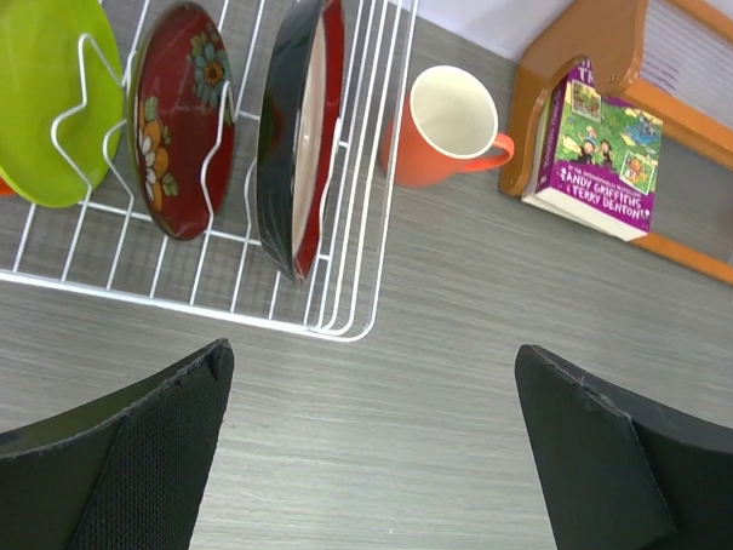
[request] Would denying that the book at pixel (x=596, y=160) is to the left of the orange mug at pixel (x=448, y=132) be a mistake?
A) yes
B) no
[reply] B
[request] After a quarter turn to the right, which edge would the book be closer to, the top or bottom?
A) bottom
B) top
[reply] A
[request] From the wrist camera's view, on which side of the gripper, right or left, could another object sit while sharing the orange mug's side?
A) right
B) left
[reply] A
